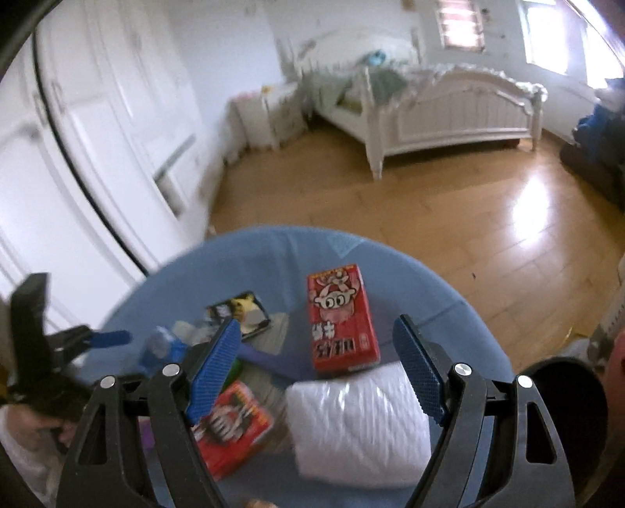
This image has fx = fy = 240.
Where in the image can you see the white nightstand? If something is missing from the image, reply "null".

(270, 113)

Is a red carton visible? Write 1 for yes and 0 for no.

1

Depth of the wooden floor at (449, 235) from the viewer? Answer in a sentence. If something is missing from the image, reply "null".

From where the picture was taken, the wooden floor at (449, 235) is about 102 centimetres away.

Need to know the nearer one: the white packet or point (425, 142). Answer in a sentence. If something is missing from the image, reply "null".

Of the white packet and point (425, 142), the lower depth value goes to the white packet.

